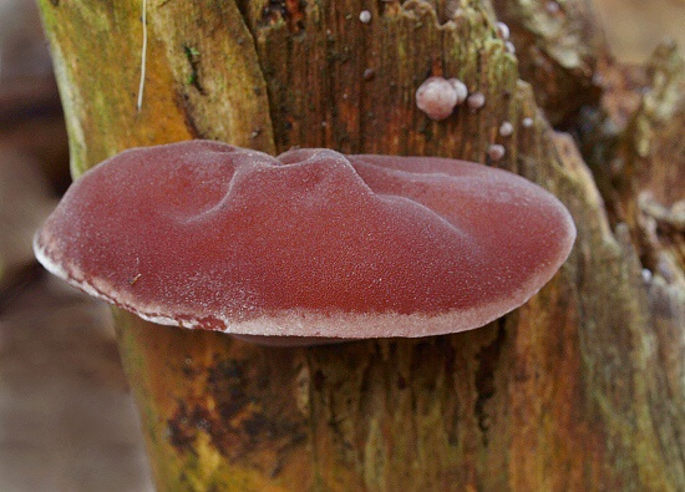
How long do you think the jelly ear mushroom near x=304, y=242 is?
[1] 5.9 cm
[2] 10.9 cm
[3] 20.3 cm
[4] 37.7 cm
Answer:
[1]
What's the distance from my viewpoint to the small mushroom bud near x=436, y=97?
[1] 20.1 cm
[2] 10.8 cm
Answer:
[2]
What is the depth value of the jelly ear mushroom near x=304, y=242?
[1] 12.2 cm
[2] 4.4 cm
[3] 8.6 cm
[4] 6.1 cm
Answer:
[3]
